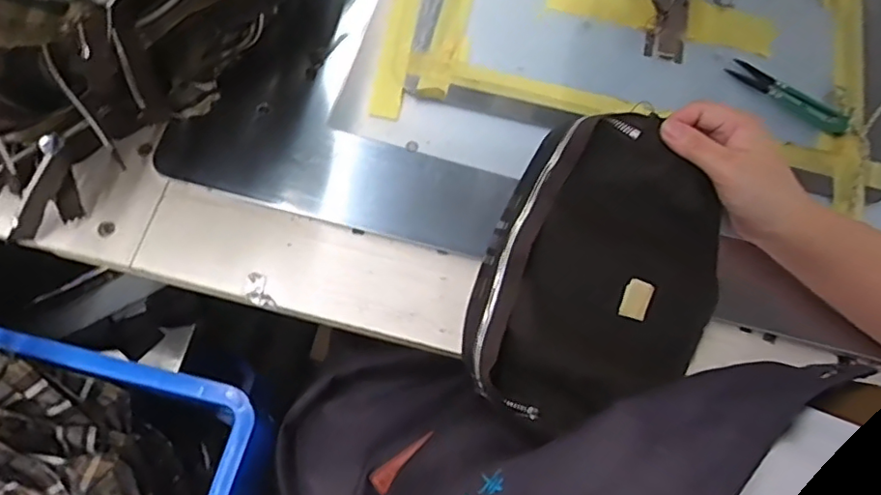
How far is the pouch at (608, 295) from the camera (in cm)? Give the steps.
Endpoints: (583, 117), (583, 421)
True span ≈ 21.3 cm
Apparent span = 421 - 117 = 304 px
Focal length ≈ 590 px
Distance = focal length × true span / apparent span = 590 × 21.3 / 304 = 41.3 cm
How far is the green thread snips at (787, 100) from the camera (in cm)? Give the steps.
Endpoints: (724, 69), (845, 132)
True span ≈ 11.6 cm
Apparent span = √((845 - 724)² + (132 - 69)²) = 136 px
Distance = focal length × true span / apparent span = 590 × 11.6 / 136 = 50.3 cm
